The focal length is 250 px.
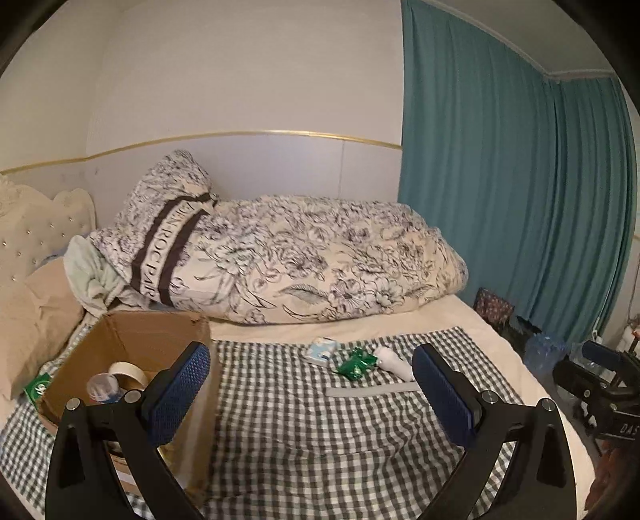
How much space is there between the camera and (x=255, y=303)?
0.577 meters

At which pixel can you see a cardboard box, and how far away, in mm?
(132, 337), 371 mm

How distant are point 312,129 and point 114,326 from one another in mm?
1212

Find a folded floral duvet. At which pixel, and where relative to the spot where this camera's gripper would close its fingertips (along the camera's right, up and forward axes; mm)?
[304, 259], offset (-15, 73, 510)

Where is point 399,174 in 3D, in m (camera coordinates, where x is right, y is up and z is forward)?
(0.493, 0.556, 1.232)

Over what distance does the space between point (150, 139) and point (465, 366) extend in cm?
174.3

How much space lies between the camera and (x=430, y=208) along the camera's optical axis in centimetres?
135.2

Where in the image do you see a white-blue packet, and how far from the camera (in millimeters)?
(321, 350), 514 millimeters

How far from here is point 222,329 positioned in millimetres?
585

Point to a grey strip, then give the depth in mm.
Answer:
(370, 389), 429 mm

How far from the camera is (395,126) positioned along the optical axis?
1122 mm

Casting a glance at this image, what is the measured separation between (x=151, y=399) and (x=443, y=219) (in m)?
1.643

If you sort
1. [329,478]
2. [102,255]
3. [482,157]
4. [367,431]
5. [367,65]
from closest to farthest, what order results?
[329,478] → [367,431] → [102,255] → [367,65] → [482,157]

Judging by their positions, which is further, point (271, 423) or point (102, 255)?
point (102, 255)

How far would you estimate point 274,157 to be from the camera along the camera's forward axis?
1.168 meters

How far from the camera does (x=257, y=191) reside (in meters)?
1.231

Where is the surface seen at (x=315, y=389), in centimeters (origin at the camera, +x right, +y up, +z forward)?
(1.0, -21.7, 43.2)

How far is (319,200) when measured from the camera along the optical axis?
892 millimetres

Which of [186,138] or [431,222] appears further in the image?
[431,222]

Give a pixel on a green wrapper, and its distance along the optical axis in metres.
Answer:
(356, 364), 0.465 metres

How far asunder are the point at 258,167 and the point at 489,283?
1914 mm

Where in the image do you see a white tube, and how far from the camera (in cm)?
[393, 362], 46.3 cm

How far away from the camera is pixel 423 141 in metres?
1.178
